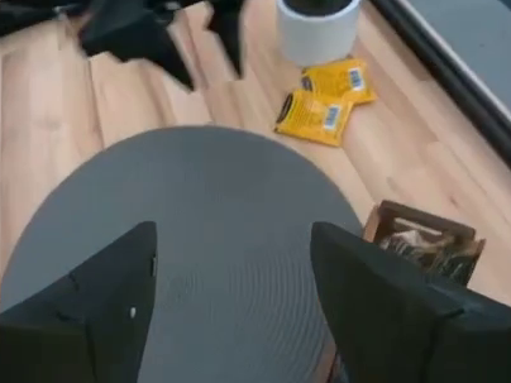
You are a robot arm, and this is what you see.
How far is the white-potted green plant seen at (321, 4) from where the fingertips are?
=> 42.1 cm.
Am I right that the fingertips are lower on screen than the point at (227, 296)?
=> No.
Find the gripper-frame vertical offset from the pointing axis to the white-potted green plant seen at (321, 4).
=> Up: 6.8 cm.
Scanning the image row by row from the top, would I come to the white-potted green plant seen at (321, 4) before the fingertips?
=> Yes.
